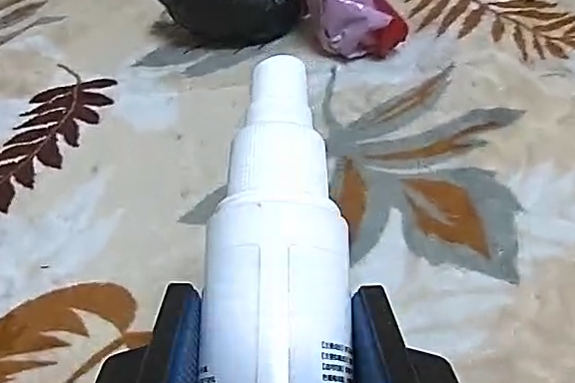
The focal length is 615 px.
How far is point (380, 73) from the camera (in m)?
0.348
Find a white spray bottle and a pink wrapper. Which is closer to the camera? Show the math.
White spray bottle: at (274, 303), depth ≈ 10.8 cm
Pink wrapper: at (345, 7), depth ≈ 33.1 cm
Comparison: 10.8 < 33.1
Closer: white spray bottle
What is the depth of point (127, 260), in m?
0.271
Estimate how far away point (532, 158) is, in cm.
27.5
